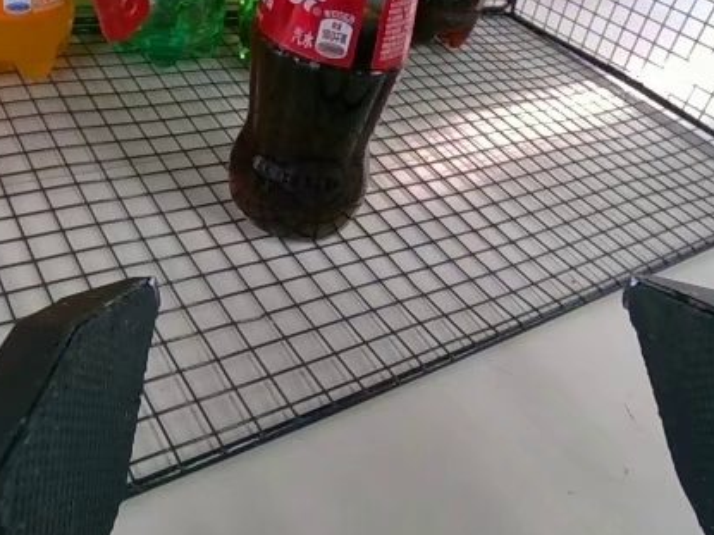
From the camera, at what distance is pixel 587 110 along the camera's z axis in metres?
0.429

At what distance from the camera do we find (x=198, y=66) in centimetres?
34.5

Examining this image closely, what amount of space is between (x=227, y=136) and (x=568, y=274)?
162 mm

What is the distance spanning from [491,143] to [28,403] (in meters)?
0.329

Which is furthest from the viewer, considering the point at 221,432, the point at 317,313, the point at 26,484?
the point at 317,313

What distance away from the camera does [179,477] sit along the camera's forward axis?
0.180 meters

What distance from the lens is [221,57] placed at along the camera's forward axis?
0.357 metres

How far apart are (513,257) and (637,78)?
0.272 m

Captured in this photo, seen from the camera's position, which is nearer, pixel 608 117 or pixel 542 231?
pixel 542 231

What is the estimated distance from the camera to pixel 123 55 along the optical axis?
1.102 ft

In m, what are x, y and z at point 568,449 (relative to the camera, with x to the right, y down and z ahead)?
(0.067, 0.058, 0.219)

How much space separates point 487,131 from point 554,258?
107 mm

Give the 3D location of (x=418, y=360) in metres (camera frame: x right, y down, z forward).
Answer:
(0.021, 0.031, 0.234)

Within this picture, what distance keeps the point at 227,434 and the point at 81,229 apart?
0.099 metres

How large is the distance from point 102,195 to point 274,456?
12.8 centimetres

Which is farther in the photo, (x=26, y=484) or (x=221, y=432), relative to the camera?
(x=221, y=432)

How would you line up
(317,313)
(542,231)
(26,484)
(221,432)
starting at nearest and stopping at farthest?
(26,484) → (221,432) → (317,313) → (542,231)

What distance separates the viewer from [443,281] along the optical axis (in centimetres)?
26.8

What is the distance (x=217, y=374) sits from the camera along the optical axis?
20.8cm

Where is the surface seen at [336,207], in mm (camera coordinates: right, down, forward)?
(-8, -24, 263)

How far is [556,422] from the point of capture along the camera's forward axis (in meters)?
0.226

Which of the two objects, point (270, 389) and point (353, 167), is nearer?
point (270, 389)

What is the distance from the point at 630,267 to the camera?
0.305 m
